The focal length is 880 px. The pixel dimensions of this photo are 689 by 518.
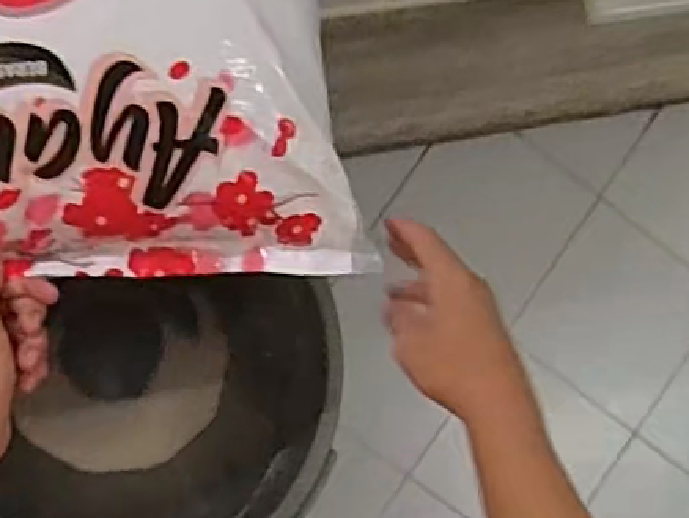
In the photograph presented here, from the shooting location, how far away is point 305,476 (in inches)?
36.27

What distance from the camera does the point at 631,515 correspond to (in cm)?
160.1

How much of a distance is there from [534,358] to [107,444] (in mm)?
769

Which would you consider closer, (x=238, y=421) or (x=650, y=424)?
(x=238, y=421)

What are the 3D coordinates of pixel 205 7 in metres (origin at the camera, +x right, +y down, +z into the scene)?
(-0.081, -0.144, 0.518)

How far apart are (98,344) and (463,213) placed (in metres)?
0.662

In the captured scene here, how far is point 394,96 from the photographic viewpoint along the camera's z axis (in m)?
1.122

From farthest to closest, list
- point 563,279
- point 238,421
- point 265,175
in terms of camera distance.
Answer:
point 563,279 > point 238,421 > point 265,175

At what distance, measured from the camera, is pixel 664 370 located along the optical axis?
5.304 ft

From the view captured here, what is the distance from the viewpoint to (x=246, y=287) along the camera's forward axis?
1.399 m

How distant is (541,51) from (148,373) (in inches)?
30.55

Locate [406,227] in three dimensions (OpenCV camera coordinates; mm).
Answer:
(42, -21, 631)

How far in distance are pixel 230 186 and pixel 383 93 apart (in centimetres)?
59.3

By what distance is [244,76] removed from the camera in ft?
1.748

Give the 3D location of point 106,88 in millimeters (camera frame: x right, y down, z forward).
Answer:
(-137, -97, 503)

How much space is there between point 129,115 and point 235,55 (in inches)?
2.83

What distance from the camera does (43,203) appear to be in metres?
0.523

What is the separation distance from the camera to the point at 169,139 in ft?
1.724

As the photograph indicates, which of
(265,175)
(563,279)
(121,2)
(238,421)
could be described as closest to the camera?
(121,2)

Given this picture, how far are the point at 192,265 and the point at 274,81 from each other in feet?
0.464

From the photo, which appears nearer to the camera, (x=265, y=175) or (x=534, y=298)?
(x=265, y=175)

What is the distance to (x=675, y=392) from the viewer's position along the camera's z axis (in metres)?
1.618
